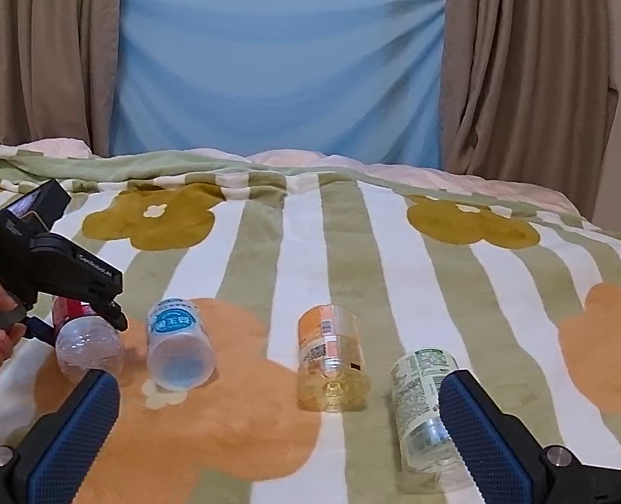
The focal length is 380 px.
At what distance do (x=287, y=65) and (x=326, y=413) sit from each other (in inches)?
40.38

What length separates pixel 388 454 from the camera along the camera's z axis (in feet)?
0.777

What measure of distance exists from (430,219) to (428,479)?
0.418 meters

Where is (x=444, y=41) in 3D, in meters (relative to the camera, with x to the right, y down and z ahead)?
(0.438, -0.659, 1.018)

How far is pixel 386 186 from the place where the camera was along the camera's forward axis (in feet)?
2.282

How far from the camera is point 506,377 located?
30.4 cm

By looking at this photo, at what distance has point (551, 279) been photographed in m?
0.431

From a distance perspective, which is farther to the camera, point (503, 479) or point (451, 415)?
point (451, 415)

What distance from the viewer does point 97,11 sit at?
81.8 centimetres

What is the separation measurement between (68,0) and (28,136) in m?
0.462

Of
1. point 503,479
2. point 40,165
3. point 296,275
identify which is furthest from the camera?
point 40,165

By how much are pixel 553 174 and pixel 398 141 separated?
600 millimetres

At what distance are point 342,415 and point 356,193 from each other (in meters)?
0.426

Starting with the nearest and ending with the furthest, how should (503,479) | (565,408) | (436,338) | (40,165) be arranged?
1. (503,479)
2. (565,408)
3. (436,338)
4. (40,165)

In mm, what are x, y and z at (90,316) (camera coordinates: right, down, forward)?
(-168, 50, 255)

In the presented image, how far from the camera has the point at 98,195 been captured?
0.609 metres

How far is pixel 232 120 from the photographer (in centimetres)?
107.6

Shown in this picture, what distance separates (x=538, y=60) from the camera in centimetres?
100.9

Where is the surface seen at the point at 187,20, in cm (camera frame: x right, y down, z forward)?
(-35.1, -69.8, 94.1)

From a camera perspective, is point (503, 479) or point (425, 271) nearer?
point (503, 479)

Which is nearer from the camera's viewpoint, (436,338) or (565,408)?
(565,408)

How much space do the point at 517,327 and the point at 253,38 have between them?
1.022m

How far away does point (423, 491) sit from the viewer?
208 mm
